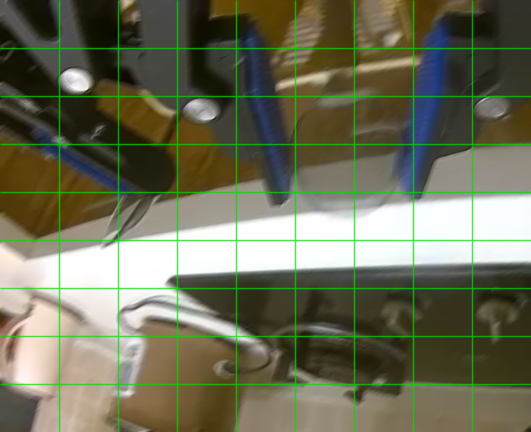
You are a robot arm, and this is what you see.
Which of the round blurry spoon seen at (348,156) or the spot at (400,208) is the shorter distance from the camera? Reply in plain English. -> In the comparison between the round blurry spoon seen at (348,156) and the spot at (400,208), the closer to the camera is the round blurry spoon seen at (348,156).
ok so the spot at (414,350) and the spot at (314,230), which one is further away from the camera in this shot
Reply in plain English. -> Ranking the spot at (414,350) and the spot at (314,230) by depth, the farther comes out as the spot at (414,350).
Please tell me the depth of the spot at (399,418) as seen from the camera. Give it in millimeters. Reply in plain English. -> From the lens, the spot at (399,418) is about 748mm away.
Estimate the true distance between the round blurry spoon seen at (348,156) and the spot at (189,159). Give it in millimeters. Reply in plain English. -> Between the round blurry spoon seen at (348,156) and the spot at (189,159), the distance is 472mm.
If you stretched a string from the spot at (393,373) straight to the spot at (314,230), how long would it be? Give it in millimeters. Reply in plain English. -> A string stretched from the spot at (393,373) to the spot at (314,230) would measure 309mm.
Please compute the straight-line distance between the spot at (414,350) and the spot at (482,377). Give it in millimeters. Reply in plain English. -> The distance of the spot at (414,350) from the spot at (482,377) is about 145mm.
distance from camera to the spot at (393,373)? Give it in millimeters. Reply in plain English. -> The spot at (393,373) sits 548mm from the camera.
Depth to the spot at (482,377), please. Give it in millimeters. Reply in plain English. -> The camera sees the spot at (482,377) at a depth of 560mm.
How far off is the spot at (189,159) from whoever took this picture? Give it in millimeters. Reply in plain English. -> From the lens, the spot at (189,159) is about 573mm away.
